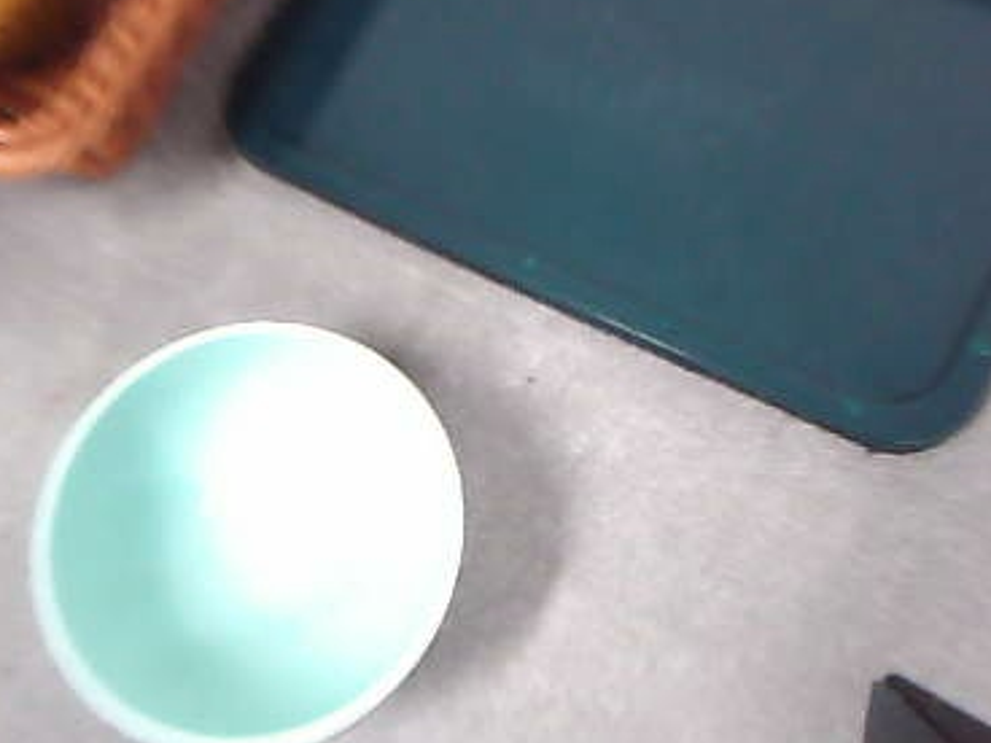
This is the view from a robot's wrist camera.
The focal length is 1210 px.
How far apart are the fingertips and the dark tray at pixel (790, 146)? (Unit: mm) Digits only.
312

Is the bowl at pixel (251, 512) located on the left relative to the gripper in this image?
yes

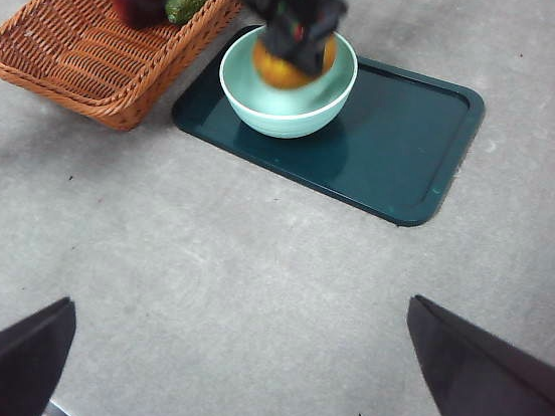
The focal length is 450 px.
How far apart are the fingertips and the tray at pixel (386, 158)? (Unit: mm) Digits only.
312

